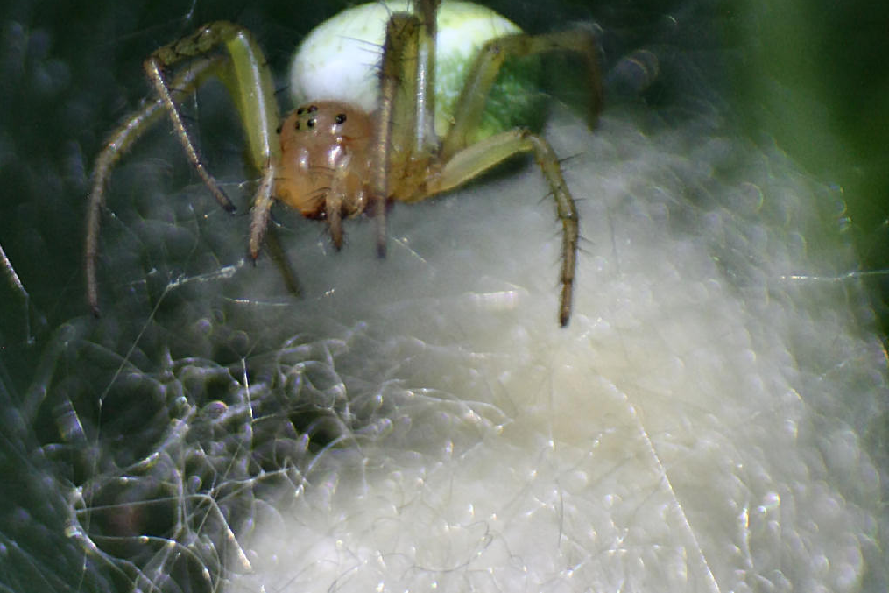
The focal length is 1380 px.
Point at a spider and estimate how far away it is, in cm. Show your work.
Location: (363, 114)
Edges: (106, 144), (598, 93)
Apparent size = sqrt((598 - 106)^2 + (144 - 93)^2) = 495 px
Real size ≈ 1.2 cm
Depth = focal length * real size / apparent size = 1380 * 1.2 / 495 = 3.3 cm
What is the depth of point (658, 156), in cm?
3.1
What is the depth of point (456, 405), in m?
0.026
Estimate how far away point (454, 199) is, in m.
0.032
